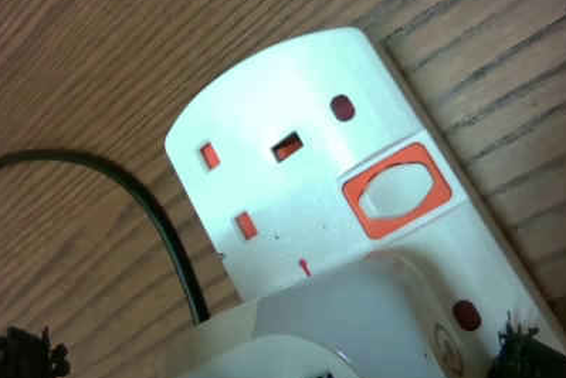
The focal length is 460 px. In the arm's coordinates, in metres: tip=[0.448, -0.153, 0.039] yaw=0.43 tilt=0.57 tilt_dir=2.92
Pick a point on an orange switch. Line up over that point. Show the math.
Orange switch: pixel (396, 192)
Spot straight below the gripper: (274, 356)
Error right in the picture ≈ 0.018 m
Error up in the picture ≈ 0.032 m
Picture right, in the arm's axes = (cos(yaw), sin(yaw)) = (cos(0.43), sin(0.43)) = (0.909, 0.417)
Picture up, in the arm's axes = (-sin(yaw), cos(yaw)) = (-0.417, 0.909)
Move = error right × picture right + error up × picture up = 0.018 × (0.909, 0.417) + 0.032 × (-0.417, 0.909) = (0.003, 0.037) m
New position = tip + move = (0.448, -0.153) + (0.003, 0.037) = (0.451, -0.116) m
Distance to move = √(0.003² + 0.037²) = 0.037 m
Lined up before moving (within 0.02 m)? 0.037 ≥ 0.02, so no
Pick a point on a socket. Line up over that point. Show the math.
Socket: pixel (294, 118)
Spot straight below the gripper: (274, 356)
Error right in the picture ≈ -0.007 m (as if seen from straight overhead; perspective puts the point's pixel right of the landing spot)
Error up in the picture ≈ 0.049 m
Picture right, in the arm's axes = (cos(yaw), sin(yaw)) = (cos(0.43), sin(0.43)) = (0.909, 0.417)
Picture up, in the arm's axes = (-sin(yaw), cos(yaw)) = (-0.417, 0.909)
Move = error right × picture right + error up × picture up = -0.007 × (0.909, 0.417) + 0.049 × (-0.417, 0.909) = (-0.027, 0.042) m
New position = tip + move = (0.448, -0.153) + (-0.027, 0.042) = (0.421, -0.111) m
Distance to move = √((-0.027)² + 0.042²) = 0.050 m
Lined up before moving (within 0.02 m)? 0.050 ≥ 0.02, so no
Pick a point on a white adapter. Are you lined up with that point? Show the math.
White adapter: pixel (294, 358)
Spot straight below the gripper: (274, 356)
Error right in the picture ≈ 0.009 m
Error up in the picture ≈ 0.006 m
Picture right, in the arm's axes = (cos(yaw), sin(yaw)) = (cos(0.43), sin(0.43)) = (0.909, 0.417)
Picture up, in the arm's axes = (-sin(yaw), cos(yaw)) = (-0.417, 0.909)
Move = error right × picture right + error up × picture up = 0.009 × (0.909, 0.417) + 0.006 × (-0.417, 0.909) = (0.006, 0.009) m
New position = tip + move = (0.448, -0.153) + (0.006, 0.009) = (0.454, -0.144) m
Distance to move = √(0.006² + 0.009²) = 0.011 m
Lined up (within 0.02 m)? 0.011 < 0.02, so yes
